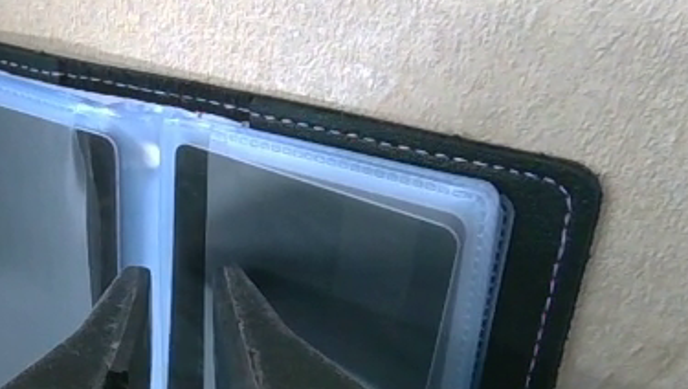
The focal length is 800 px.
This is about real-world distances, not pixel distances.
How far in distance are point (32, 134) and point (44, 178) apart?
0.01m

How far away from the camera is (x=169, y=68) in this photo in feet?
0.48

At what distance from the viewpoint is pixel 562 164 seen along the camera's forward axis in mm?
125

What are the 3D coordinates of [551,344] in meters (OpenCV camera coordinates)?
(0.032, 0.024, 0.135)

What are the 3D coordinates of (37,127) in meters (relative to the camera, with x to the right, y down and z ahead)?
(-0.065, -0.014, 0.161)

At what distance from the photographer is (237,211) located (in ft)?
0.49

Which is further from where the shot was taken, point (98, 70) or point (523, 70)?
point (98, 70)

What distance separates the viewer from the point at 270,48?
138 mm

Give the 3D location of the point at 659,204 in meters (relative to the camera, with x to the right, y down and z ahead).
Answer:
(0.044, 0.001, 0.124)

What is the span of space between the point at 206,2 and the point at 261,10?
0.036 ft

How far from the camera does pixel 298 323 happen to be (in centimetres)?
15.2

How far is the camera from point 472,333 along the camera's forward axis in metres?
0.14

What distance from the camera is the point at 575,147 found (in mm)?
125

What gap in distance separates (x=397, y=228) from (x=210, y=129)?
0.04 m

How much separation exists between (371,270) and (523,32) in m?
0.05

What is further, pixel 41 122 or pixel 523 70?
pixel 41 122

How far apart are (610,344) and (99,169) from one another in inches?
3.88

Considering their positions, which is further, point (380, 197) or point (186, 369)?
point (186, 369)

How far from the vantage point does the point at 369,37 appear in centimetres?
13.1

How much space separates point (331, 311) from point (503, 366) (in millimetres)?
31

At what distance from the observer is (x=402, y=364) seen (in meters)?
0.15
